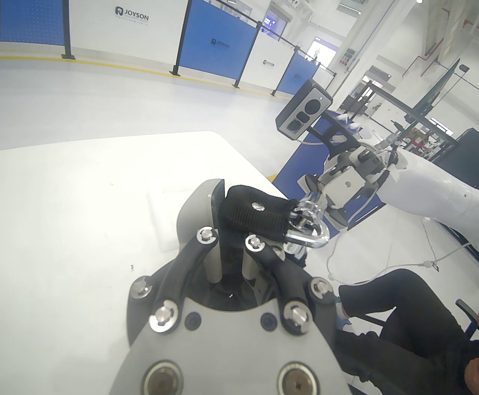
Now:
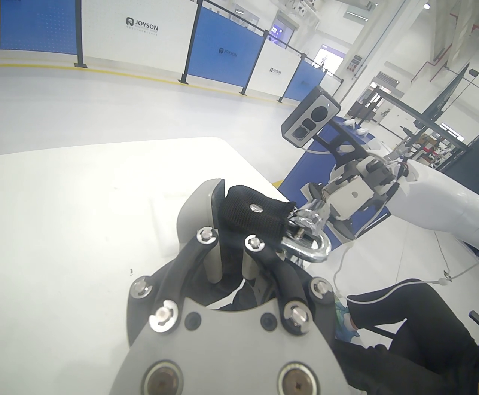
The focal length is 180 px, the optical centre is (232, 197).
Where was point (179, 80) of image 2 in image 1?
[171, 71]
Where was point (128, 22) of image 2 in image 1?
[117, 12]
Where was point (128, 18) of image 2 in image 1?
[117, 8]
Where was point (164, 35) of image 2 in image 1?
[155, 25]
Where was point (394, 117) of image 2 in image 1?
[385, 111]
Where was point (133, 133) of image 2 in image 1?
[125, 127]
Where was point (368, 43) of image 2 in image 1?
[361, 36]
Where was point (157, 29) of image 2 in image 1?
[147, 19]
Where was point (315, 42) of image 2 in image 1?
[308, 34]
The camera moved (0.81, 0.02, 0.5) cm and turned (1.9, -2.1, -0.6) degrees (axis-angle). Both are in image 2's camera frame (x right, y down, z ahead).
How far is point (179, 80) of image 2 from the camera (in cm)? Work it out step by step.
Match in image 1: (171, 71)
Lens distortion: small
Without the rotation = (171, 71) rotated by (-1.9, 2.1, 0.6) degrees = (181, 80)
Parallax in x = 181 - 179 = 2 px, too small to triangulate
Depth ~ 311.3 cm
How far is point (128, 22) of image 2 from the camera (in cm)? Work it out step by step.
Match in image 1: (117, 12)
Lens distortion: too large to triangulate
Depth ~ 214.6 cm
